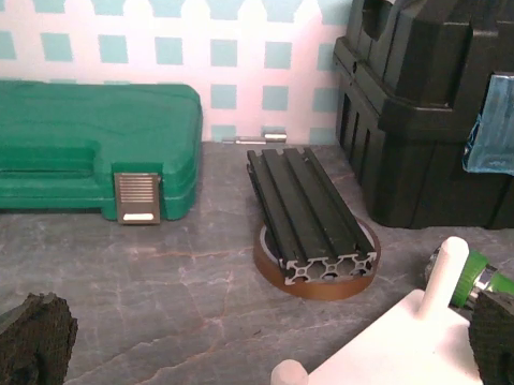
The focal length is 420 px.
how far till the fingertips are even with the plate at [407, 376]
8.4 cm

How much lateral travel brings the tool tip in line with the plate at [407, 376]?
6.9 cm right

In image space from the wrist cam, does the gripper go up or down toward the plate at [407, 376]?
down

